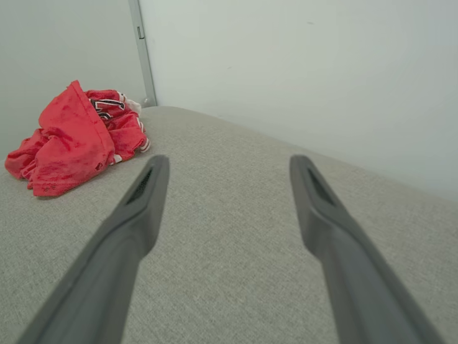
Tell me the width of the garment seen at 90,136 in the real world. Answer: The width of the garment seen at 90,136 is 19.7 centimetres.
